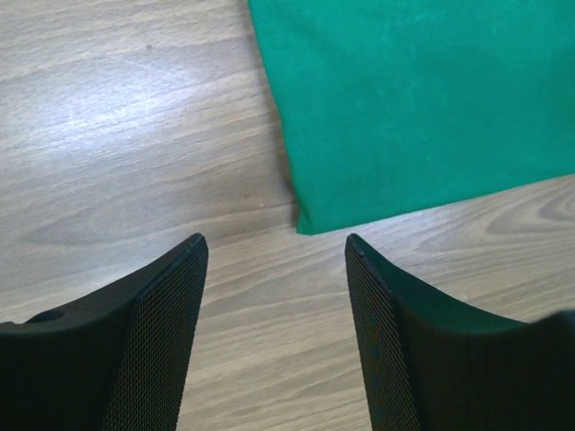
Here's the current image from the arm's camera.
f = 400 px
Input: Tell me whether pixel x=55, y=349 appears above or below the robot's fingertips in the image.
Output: Below.
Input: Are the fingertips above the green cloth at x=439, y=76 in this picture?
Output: No.
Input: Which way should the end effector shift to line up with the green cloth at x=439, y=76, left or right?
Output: Right.
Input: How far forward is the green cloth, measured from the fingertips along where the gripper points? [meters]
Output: 0.105 meters.
